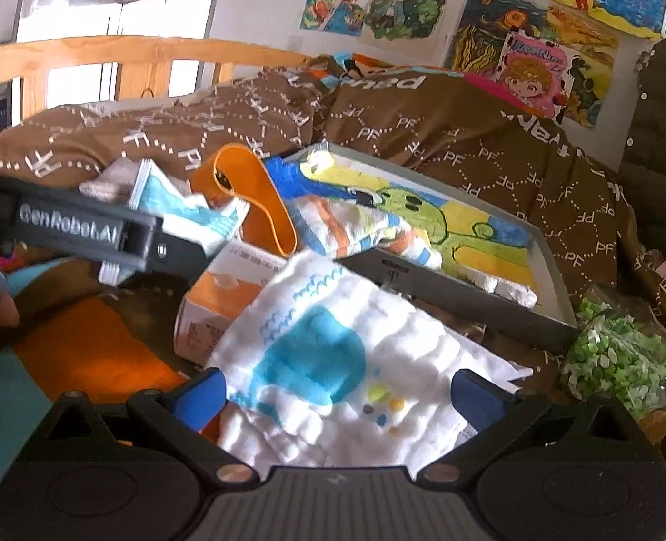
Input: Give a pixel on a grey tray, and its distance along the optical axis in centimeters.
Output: (x=468, y=289), 28 centimeters
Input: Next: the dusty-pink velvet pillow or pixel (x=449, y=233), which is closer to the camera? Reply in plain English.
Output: No dusty-pink velvet pillow in view, so I can't say.
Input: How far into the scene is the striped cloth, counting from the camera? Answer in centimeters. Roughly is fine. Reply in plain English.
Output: It's about 28 centimeters away.
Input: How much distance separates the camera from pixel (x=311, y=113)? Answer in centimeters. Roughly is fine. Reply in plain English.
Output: Looks like 59 centimeters.
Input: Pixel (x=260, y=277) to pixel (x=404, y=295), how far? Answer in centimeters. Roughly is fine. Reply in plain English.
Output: 14 centimeters or so.
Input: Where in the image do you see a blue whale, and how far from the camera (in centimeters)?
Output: (x=334, y=350), 16 centimeters
